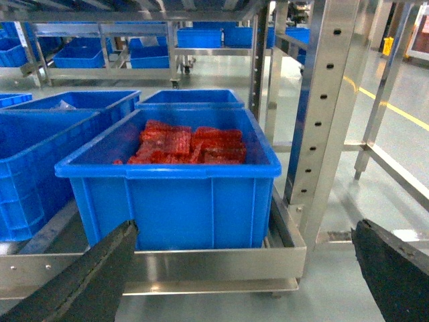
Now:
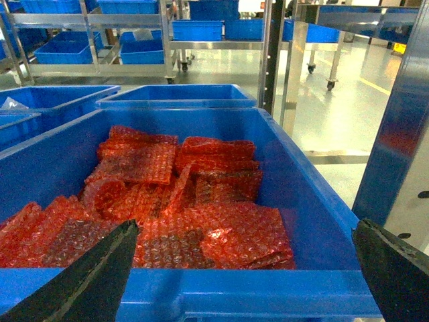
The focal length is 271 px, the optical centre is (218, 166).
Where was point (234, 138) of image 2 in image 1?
[229, 128]
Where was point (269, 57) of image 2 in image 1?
[256, 70]
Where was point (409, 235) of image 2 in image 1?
[310, 170]
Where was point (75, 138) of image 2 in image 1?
[129, 127]
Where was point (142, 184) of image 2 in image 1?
[172, 154]
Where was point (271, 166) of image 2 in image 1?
[249, 143]
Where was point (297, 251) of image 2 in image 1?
hidden
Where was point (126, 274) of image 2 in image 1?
on the gripper
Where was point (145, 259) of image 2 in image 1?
hidden
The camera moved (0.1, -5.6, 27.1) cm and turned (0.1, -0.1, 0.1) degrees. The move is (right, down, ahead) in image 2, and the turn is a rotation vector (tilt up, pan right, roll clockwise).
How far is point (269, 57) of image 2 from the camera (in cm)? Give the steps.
Same point in image 1: (256, 70)
Lens distortion: small
With the camera's turn undone = (256, 70) rotated by (-0.1, 0.1, -0.1) degrees = (256, 70)
Disparity in x = 256 - 269 = -13 px
Pixels from centre = 256 - 218 = 38 px
Depth = (focal length * move right - pixels from centre * move ahead) / disparity = (271 * 0.1 - 38 * 27.1) / (-13) = (27.1 - 1029.8) / (-13) = -1002.7 / (-13) = 77.1 cm
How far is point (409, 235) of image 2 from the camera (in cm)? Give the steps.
Same point in image 1: (310, 170)
Lens distortion: small
With the camera's turn undone = (310, 170) rotated by (-0.1, 0.1, -0.1) degrees = (311, 170)
Disparity in x = 311 - 409 = -98 px
Pixels from centre = 311 - 218 = 93 px
Depth = (focal length * move right - pixels from centre * move ahead) / disparity = (271 * 0.1 - 93 * 27.1) / (-98) = (27.1 - 2520.3) / (-98) = -2493.2 / (-98) = 25.4 cm
